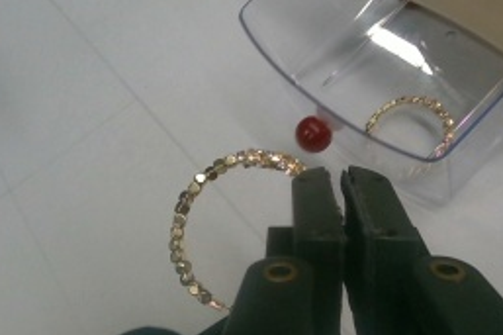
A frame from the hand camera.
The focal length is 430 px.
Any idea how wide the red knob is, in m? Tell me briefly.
Side to side, the width of the red knob is about 0.016m.
